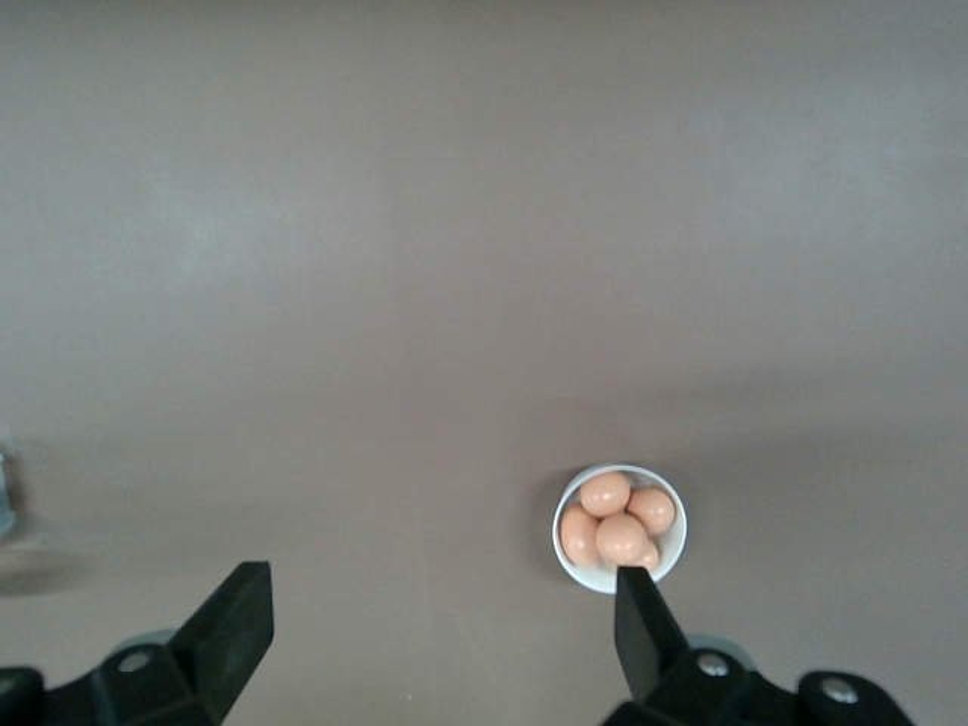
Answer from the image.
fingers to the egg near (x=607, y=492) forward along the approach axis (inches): 13
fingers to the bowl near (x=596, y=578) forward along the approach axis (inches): 13
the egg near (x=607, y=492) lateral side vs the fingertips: right
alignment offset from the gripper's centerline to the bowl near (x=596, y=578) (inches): right 4 and down 7
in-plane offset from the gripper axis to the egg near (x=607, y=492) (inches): right 5 and down 4
